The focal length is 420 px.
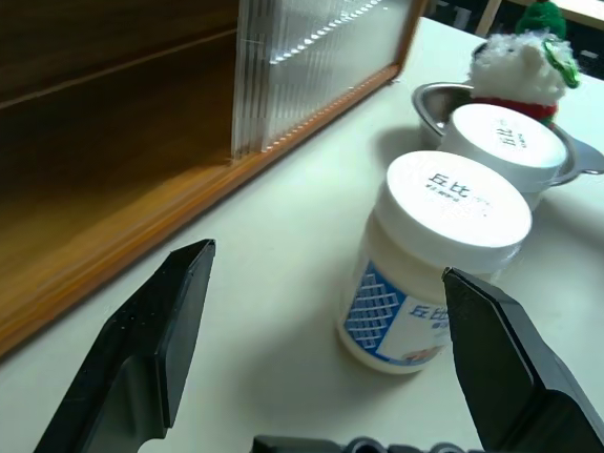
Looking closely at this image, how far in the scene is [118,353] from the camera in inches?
2.64

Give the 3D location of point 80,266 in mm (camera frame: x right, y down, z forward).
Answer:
(-106, 19, 197)

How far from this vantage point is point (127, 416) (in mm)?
68

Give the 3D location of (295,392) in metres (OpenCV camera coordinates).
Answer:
(-0.003, 0.075, 0.184)

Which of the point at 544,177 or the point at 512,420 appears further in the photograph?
the point at 544,177

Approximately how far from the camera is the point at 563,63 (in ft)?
0.968

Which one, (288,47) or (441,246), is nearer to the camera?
(441,246)

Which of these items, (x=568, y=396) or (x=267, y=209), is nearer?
(x=568, y=396)

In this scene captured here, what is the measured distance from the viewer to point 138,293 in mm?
80

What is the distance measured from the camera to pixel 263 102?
26.2cm

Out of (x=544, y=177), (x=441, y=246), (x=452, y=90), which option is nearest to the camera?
(x=441, y=246)

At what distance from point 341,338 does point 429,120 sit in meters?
0.210

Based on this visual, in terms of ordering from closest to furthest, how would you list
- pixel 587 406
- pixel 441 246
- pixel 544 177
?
pixel 587 406
pixel 441 246
pixel 544 177

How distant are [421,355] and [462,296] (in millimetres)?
93

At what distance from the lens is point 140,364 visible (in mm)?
67

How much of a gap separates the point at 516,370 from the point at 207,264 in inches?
2.79

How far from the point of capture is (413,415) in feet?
0.591

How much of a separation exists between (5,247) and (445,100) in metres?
0.357

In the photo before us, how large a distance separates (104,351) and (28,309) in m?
0.137

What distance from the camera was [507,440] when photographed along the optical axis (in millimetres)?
75

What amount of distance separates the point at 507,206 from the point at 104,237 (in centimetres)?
19.2

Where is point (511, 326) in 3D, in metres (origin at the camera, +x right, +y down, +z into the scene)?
(0.041, 0.020, 0.080)

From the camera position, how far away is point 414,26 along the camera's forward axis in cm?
43.2
